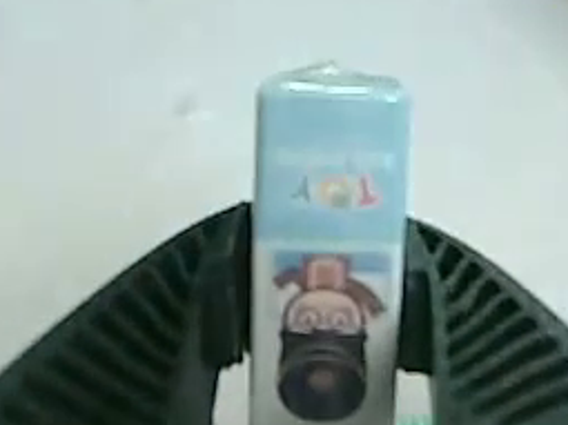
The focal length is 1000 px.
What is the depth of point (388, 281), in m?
0.127
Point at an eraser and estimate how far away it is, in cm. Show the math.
Location: (330, 154)
Edges: (253, 335), (396, 340)
Size in pixels = sqrt((396 - 253)^2 + (340 - 335)^2) = 143 px
Actual size ≈ 1.8 cm
Distance = focal length * actual size / size in pixels = 1000 * 1.8 / 143 = 12.6 cm
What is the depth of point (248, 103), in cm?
48.3
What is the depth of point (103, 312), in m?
0.113
